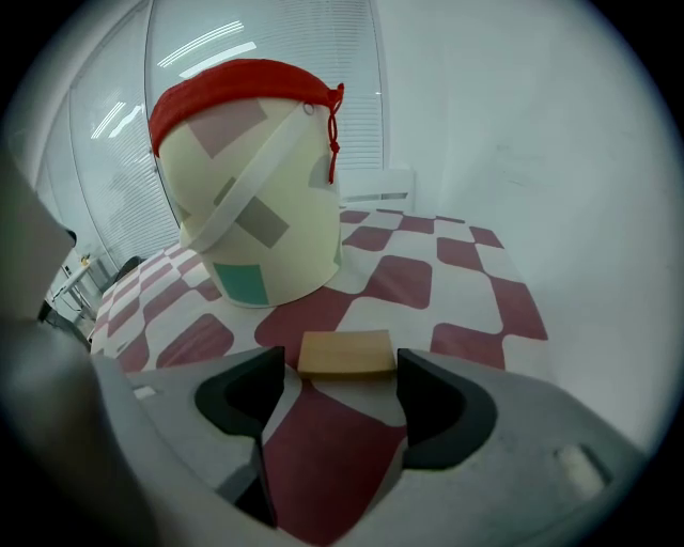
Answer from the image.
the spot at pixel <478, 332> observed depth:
11 cm.
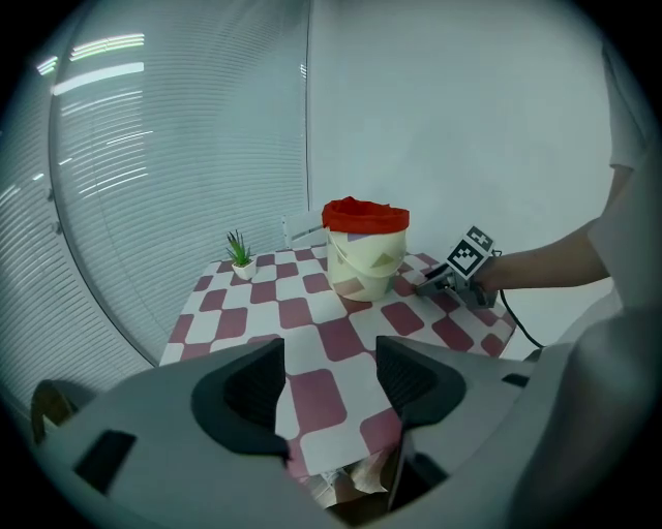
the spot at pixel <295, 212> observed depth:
83 cm.
